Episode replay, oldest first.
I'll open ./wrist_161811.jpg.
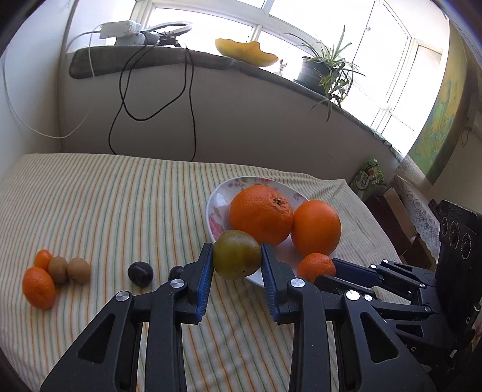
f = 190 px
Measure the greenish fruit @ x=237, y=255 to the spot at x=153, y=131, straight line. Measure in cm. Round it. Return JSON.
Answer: {"value_cm": 44}
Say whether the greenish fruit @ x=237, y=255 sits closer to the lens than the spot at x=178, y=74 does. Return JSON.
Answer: {"value": true}
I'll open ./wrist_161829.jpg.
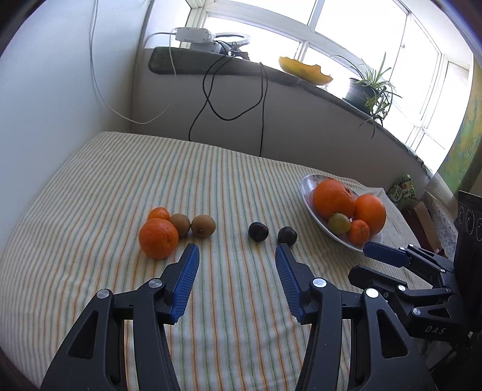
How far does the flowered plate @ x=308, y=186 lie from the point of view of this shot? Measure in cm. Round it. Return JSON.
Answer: {"value_cm": 29}
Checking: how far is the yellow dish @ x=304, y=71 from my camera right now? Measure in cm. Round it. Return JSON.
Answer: {"value_cm": 41}
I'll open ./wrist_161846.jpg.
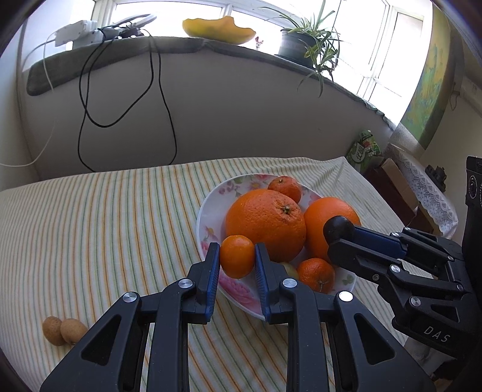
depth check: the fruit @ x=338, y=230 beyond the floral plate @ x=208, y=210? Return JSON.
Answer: {"value": false}
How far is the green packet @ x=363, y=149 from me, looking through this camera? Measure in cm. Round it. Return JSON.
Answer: {"value_cm": 65}
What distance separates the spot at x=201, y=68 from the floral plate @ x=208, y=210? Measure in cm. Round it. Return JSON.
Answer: {"value_cm": 32}
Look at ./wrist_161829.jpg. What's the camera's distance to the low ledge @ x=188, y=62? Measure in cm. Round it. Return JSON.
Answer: {"value_cm": 38}
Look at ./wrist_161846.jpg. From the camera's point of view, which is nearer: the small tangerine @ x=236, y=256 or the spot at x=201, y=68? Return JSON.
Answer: {"value": "small tangerine @ x=236, y=256"}
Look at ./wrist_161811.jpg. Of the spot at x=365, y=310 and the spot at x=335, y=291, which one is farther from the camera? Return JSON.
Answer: {"value": "spot at x=335, y=291"}
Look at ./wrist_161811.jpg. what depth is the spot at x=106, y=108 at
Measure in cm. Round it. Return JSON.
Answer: {"value_cm": 33}
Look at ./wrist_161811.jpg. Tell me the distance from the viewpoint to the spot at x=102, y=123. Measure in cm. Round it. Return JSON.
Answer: {"value_cm": 35}
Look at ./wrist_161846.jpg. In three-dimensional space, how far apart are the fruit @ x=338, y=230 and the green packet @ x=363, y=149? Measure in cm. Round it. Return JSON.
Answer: {"value_cm": 77}
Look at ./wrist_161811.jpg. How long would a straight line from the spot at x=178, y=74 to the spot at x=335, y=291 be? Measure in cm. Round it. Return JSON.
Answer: {"value_cm": 47}
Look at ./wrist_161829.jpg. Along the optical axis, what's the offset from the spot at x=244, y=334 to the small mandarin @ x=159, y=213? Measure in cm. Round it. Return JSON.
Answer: {"value_cm": 6}
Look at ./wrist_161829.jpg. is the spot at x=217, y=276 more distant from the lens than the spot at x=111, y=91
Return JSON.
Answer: {"value": false}
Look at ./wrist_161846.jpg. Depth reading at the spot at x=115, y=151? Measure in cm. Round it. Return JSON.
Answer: {"value_cm": 36}
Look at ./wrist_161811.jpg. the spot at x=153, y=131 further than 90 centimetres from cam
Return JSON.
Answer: {"value": false}
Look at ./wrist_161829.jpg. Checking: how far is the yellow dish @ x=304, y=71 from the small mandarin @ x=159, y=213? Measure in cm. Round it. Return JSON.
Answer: {"value_cm": 53}
